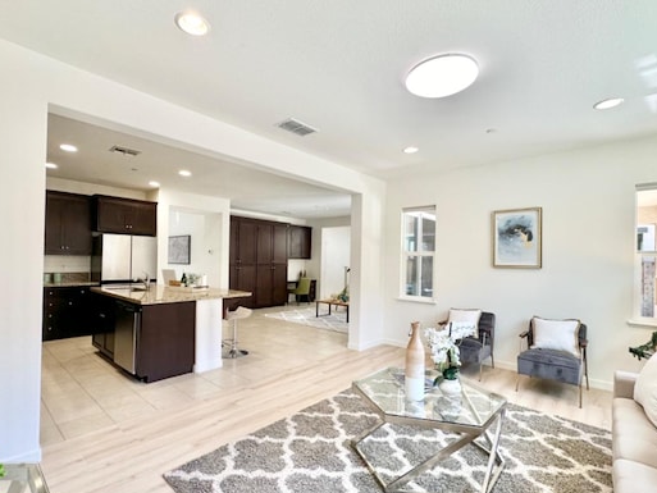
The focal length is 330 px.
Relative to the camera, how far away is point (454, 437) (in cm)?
265

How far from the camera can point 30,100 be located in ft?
7.02

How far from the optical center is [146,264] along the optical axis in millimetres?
6267

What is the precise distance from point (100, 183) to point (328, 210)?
513cm

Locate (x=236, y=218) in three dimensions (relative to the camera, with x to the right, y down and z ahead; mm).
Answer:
(-2394, -701, 8508)

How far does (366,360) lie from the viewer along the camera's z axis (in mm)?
4543

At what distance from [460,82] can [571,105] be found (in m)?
1.24

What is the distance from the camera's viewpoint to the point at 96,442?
2380mm

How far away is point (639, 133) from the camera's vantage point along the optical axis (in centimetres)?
355

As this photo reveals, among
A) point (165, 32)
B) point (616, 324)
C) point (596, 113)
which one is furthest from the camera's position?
point (616, 324)

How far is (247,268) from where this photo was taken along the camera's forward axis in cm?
873

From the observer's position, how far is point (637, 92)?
268 centimetres

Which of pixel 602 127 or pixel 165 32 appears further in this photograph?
pixel 602 127

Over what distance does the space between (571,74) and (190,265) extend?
735 cm

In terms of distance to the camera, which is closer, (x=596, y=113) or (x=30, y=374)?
(x=30, y=374)

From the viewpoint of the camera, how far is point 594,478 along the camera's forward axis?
212cm

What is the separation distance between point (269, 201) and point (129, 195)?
280 centimetres

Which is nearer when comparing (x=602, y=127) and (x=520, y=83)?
(x=520, y=83)

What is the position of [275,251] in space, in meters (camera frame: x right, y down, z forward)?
(-1.53, 0.17, 9.50)

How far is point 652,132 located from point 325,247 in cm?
792

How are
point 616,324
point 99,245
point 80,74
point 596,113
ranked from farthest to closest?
point 99,245 → point 616,324 → point 596,113 → point 80,74

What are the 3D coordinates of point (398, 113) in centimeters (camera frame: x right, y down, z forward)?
(62, -119, 306)

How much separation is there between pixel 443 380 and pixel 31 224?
3.00 metres
